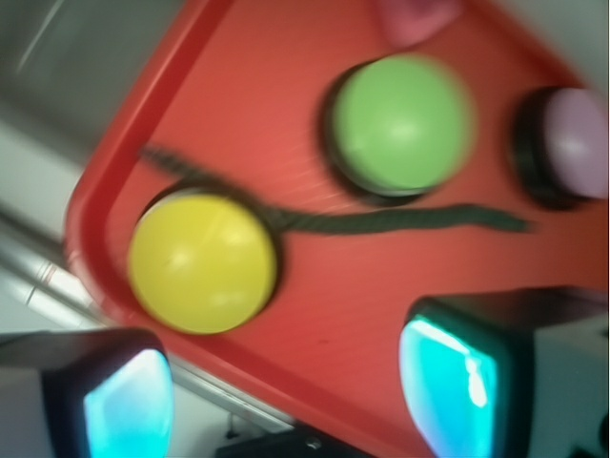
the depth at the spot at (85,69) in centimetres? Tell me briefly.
16.8 centimetres or so.

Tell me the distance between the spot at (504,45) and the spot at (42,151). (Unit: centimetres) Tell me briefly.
approx 29.1 centimetres

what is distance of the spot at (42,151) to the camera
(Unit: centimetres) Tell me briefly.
16.7 centimetres from the camera.

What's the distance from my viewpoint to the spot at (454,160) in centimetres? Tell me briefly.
Roughly 15.8 centimetres.

